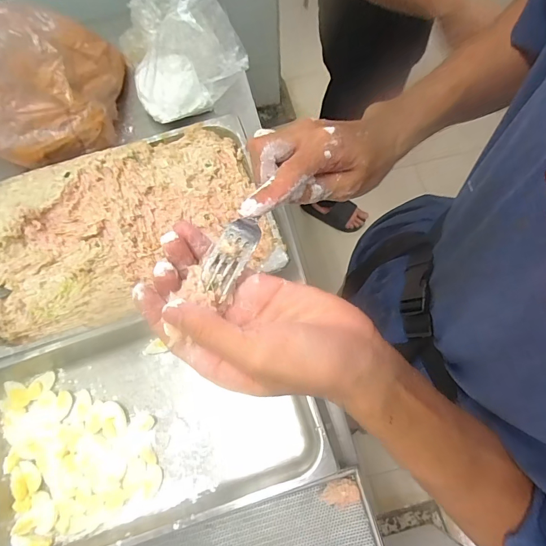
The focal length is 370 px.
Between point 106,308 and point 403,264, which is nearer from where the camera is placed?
point 403,264

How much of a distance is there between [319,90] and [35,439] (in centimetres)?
209.0

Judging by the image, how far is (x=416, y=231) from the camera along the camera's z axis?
477 mm

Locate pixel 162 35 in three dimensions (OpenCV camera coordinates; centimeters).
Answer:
(-20.8, -44.5, 76.8)

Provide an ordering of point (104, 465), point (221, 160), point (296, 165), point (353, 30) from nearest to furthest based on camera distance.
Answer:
1. point (296, 165)
2. point (104, 465)
3. point (221, 160)
4. point (353, 30)

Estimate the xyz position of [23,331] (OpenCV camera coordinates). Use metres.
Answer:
(-0.403, 0.098, 0.605)

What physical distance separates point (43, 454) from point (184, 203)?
493mm

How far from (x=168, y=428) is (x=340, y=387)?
479 mm

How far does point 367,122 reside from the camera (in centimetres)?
34.8

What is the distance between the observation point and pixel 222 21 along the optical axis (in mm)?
731

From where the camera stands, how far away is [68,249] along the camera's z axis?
0.649 meters

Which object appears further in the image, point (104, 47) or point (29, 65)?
point (104, 47)

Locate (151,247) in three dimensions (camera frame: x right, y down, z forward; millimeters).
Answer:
(-214, -41, 669)

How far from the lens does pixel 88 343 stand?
592 mm

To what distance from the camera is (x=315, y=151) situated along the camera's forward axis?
29.8cm

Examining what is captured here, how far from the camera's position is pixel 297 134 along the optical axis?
31.2 cm

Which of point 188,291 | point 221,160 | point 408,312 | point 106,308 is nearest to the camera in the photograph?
point 188,291

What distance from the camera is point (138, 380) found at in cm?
65.4

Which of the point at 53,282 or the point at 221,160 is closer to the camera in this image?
the point at 53,282

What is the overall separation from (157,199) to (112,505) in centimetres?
52.6

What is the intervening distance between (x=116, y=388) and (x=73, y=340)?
12.8 centimetres

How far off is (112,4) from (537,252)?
162.1cm

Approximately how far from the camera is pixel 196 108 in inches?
31.99
